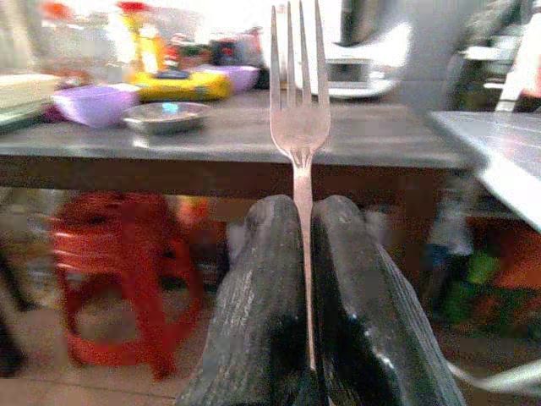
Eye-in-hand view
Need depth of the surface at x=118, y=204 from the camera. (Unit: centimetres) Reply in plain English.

Around 91.7 cm.

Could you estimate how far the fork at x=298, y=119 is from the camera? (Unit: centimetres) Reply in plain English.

It's about 12.2 cm away.

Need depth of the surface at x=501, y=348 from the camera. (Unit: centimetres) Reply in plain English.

98.2 cm or so.

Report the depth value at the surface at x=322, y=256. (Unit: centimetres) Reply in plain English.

About 7.5 cm.

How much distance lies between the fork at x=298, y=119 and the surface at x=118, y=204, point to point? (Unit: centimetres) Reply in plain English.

Roughly 90.0 cm in a straight line.

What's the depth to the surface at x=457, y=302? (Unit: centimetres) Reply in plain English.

Close to 95.1 cm.

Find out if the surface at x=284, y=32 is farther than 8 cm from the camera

Yep.

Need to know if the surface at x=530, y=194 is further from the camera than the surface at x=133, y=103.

Nope.

